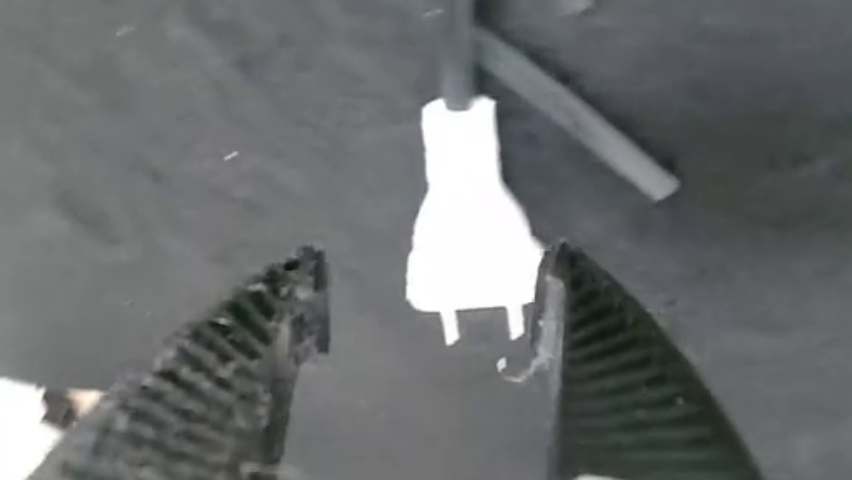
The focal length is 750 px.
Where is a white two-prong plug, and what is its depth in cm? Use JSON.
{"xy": [467, 223], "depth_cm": 13.6}
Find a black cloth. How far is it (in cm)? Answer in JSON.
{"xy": [112, 117], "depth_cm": 14.5}
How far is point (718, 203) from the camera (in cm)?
12.4
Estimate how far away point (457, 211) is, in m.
0.135
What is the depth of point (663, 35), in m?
0.108
